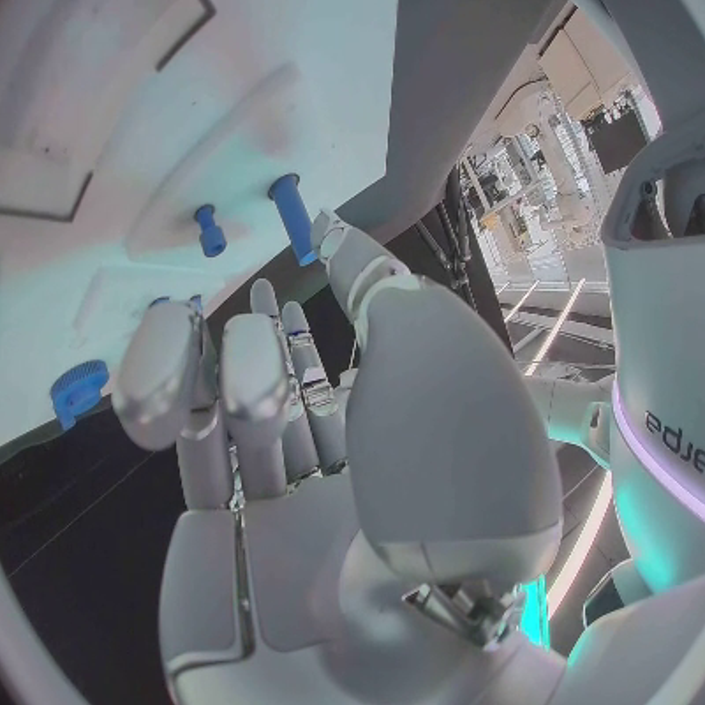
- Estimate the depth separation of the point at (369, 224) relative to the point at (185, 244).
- 23.0 cm
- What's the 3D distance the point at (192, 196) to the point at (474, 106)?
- 25.0 cm
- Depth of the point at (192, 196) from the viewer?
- 9.0 cm
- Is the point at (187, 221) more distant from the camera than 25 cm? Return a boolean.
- false
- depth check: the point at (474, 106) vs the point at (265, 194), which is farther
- the point at (474, 106)
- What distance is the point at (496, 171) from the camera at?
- 239.3 cm
